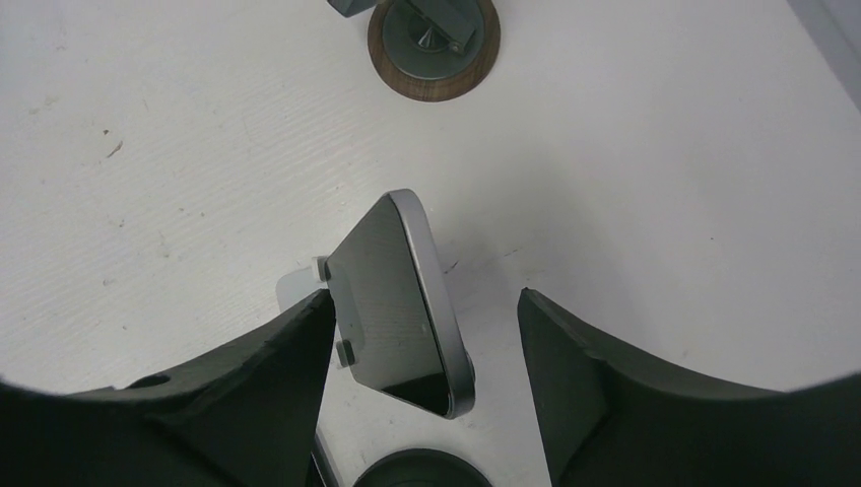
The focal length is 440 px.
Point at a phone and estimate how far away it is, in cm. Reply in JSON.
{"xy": [402, 344], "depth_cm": 15.0}
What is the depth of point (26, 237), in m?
0.33
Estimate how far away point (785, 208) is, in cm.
28.5
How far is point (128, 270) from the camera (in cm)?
31.8
